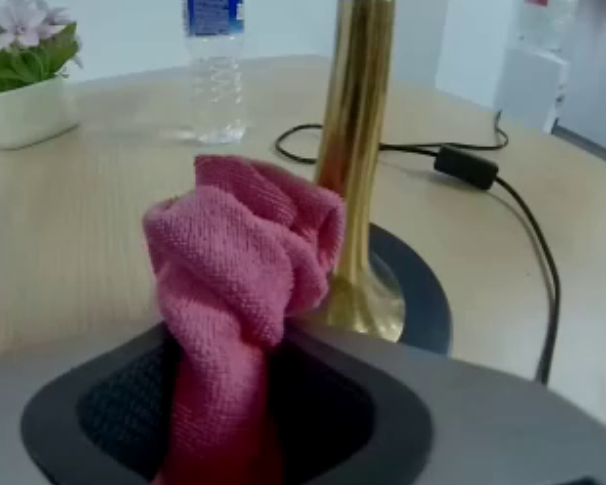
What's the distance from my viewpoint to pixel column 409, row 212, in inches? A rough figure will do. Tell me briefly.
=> In this image, the depth of pixel column 409, row 212 is roughly 10 inches.
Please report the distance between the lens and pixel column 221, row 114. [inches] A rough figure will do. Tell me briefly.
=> The distance between the lens and pixel column 221, row 114 is 11 inches.
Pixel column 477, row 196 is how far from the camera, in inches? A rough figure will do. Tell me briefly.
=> Along the camera's viewing axis, pixel column 477, row 196 is 11 inches out.
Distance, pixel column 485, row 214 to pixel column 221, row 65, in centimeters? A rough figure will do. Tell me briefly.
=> Pixel column 485, row 214 and pixel column 221, row 65 are 29 centimeters apart.
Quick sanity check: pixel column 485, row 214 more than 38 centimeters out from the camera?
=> No
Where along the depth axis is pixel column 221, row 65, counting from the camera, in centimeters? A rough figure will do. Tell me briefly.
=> The range from the camera to pixel column 221, row 65 is 25 centimeters.
